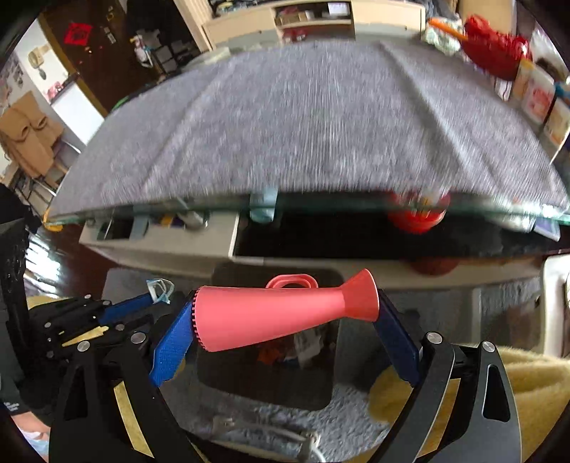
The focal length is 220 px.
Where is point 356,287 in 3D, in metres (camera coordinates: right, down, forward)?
(0.035, 0.026, 0.101)

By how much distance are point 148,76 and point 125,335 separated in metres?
2.614

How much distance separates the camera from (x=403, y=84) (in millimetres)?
195

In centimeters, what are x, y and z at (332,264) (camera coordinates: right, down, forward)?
(6.9, 4.2, 31.1)

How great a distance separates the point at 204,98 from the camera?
271mm

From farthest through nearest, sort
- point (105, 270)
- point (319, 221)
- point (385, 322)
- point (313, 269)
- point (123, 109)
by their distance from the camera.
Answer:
point (105, 270)
point (123, 109)
point (319, 221)
point (313, 269)
point (385, 322)

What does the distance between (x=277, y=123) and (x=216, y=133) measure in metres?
0.070

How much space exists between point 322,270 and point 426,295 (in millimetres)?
330

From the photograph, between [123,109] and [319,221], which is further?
[123,109]

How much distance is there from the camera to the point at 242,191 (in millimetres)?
166

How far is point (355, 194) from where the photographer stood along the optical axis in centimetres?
14.5

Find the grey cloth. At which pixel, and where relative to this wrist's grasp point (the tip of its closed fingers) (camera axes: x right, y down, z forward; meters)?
(313, 116), offset (0.027, -0.151, 0.061)

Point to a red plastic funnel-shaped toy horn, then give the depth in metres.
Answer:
(281, 312), 0.097 metres

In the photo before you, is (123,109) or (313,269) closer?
(313,269)

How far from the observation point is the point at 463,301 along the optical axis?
391 mm

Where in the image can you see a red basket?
(495, 39)

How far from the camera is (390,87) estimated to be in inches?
7.72

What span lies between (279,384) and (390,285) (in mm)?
305

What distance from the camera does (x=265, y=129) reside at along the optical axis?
19.6 centimetres

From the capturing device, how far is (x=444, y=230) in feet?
0.932
